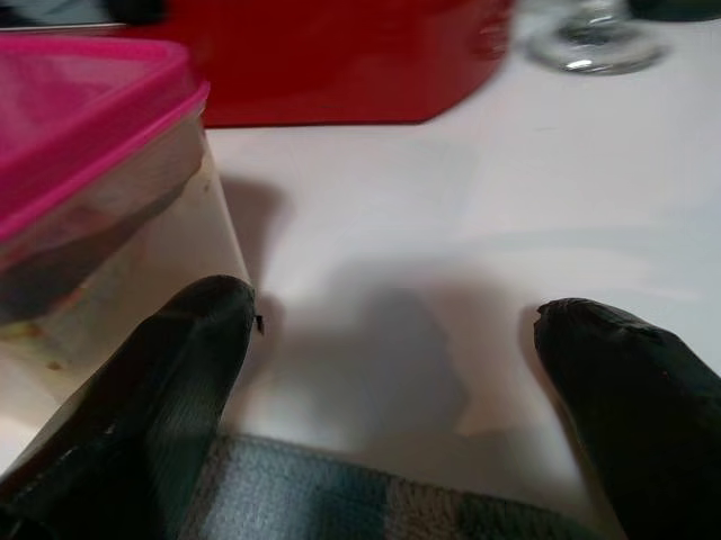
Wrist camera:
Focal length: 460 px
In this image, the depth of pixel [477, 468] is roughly 9 centimeters.
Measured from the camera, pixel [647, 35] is 24 centimeters away.
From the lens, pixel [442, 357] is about 11 centimeters away.
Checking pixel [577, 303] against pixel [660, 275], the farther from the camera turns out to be pixel [660, 275].
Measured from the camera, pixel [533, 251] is 13 centimeters away.
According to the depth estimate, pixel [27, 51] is 11 centimeters from the camera.
